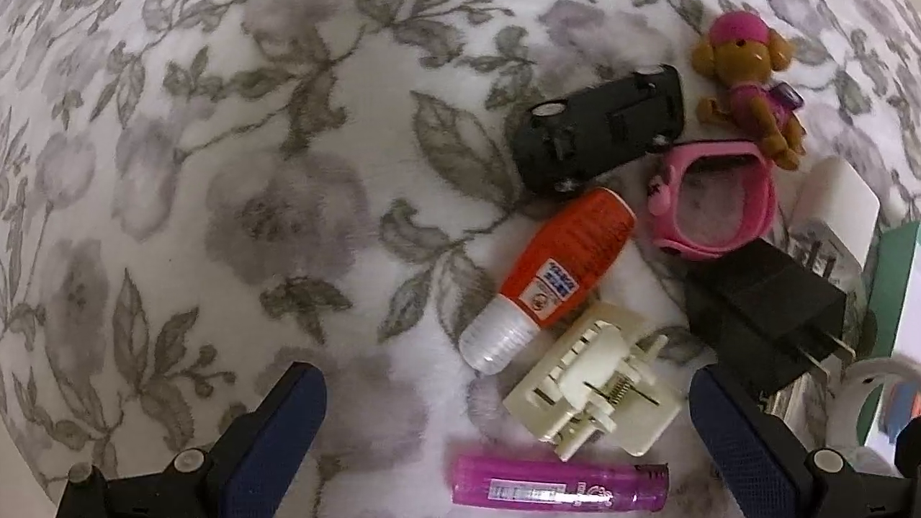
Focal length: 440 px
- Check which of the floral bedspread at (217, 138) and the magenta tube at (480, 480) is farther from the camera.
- the floral bedspread
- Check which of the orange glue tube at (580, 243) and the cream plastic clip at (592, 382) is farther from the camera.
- the orange glue tube
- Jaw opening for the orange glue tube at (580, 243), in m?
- 0.025 metres
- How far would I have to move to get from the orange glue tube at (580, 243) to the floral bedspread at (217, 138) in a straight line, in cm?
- 16.1 centimetres
